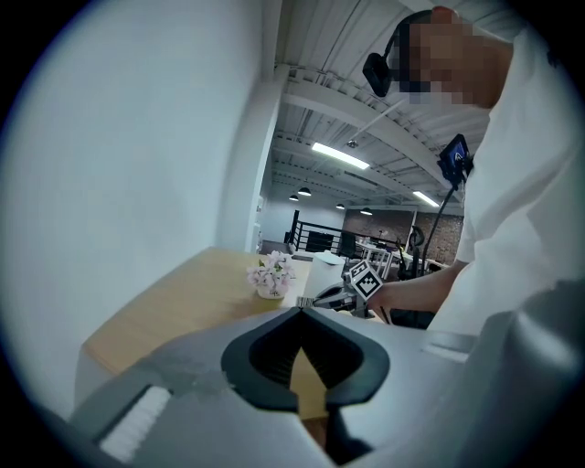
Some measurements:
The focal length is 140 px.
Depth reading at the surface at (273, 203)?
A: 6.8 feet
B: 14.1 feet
B
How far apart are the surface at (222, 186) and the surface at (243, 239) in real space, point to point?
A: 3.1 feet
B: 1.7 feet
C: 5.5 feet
B
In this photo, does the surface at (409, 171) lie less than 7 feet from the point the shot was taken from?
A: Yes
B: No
B
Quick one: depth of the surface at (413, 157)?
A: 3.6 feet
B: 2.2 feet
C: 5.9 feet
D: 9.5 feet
C
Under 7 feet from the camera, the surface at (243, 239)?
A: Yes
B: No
A
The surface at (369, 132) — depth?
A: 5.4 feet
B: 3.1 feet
A
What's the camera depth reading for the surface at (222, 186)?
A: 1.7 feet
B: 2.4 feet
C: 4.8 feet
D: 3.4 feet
D
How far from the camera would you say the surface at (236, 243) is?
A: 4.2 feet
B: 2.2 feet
A
